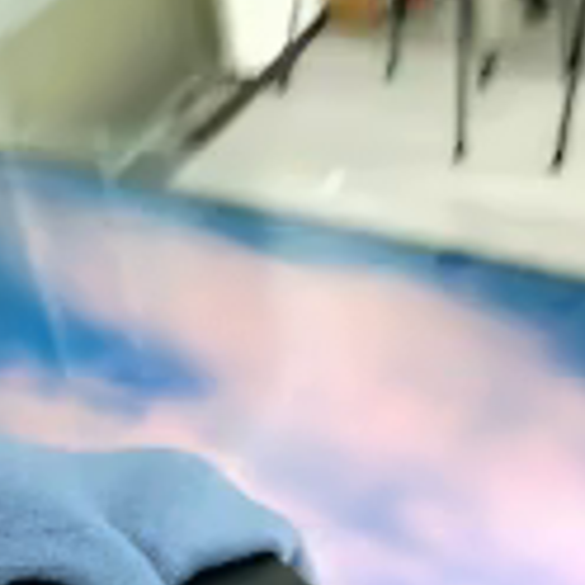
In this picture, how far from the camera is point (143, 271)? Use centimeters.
Around 116.2 cm.
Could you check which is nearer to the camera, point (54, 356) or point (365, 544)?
Point (365, 544).
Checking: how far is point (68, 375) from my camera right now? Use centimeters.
Around 103.7 cm.
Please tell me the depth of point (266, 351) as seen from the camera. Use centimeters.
Around 104.5 cm.
